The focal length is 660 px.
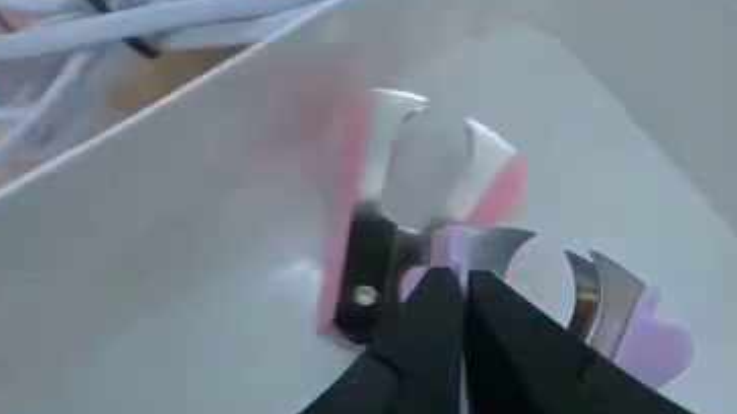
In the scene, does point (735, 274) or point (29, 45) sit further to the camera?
point (735, 274)

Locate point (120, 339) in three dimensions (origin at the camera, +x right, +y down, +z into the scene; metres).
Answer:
(-0.054, 0.029, 0.146)

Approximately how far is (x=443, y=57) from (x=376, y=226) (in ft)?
0.16

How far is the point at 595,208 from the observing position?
0.555 ft

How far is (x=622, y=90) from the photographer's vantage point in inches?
6.72

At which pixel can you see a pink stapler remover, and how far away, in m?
[396,201], 0.144 m

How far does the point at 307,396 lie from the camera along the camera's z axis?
14.7 cm

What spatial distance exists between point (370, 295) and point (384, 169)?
0.03 meters

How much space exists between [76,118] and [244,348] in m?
0.06

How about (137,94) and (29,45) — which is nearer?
(29,45)

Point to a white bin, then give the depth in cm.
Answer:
(155,283), 14.9 cm

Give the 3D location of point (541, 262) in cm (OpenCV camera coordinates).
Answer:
(3.6, 1.2, 13.8)

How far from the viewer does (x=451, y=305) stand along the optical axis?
3.44 inches

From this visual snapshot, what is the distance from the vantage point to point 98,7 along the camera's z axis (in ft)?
0.43

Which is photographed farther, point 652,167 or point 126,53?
point 652,167

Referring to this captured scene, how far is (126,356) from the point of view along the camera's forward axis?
0.478 feet

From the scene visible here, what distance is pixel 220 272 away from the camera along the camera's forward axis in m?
0.15

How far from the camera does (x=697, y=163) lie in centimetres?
16.7

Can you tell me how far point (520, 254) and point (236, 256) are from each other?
0.06 metres
